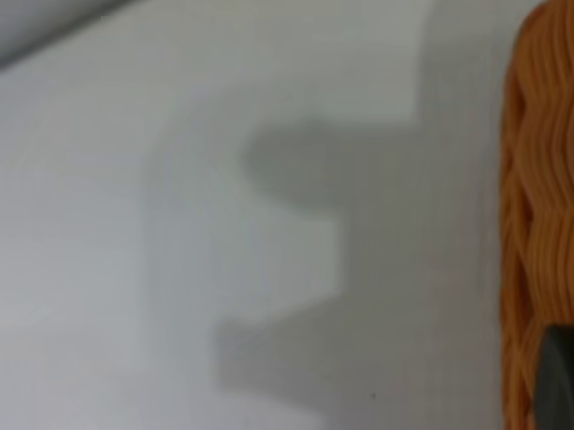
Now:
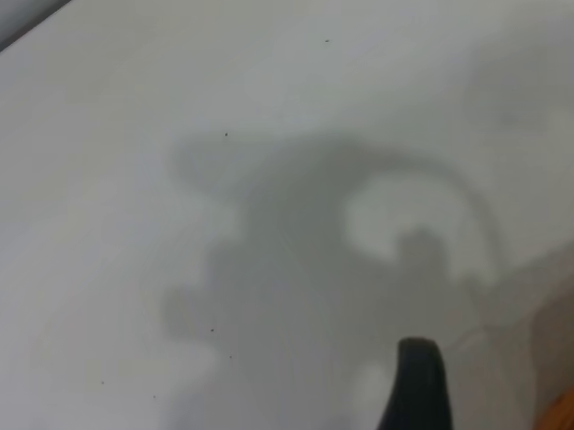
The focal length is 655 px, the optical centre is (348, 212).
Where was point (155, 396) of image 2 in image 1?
out of view
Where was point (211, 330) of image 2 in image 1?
[350, 404]
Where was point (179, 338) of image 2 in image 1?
[307, 404]
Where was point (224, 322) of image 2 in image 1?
[368, 396]
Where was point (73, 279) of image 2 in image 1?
[194, 298]
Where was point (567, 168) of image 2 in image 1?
out of view
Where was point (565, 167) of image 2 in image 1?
out of view
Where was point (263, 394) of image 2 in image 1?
out of view
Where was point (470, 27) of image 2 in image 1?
out of view
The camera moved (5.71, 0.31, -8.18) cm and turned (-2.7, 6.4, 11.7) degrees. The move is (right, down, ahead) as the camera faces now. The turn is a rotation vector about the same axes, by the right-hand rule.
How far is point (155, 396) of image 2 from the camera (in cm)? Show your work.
Same point in image 1: out of view, so can't triangulate
Depth by eye ≈ 34.2 cm
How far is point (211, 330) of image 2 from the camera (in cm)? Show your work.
Same point in image 1: (350, 404)
Lens distortion: small
Without the rotation = (350, 404) rotated by (2.7, -6.4, -11.7) degrees = (313, 375)
Disparity in x = 313 - 211 = 102 px
Pixels from centre = 313 - 348 = -35 px
Depth = (focal length × move right - pixels from centre × move ahead) / disparity = (655 × 5.71 - (-35) × (-8.18)) / 102 = (3740.05 - 286.3) / 102 = 3453.75 / 102 = 33.9 cm
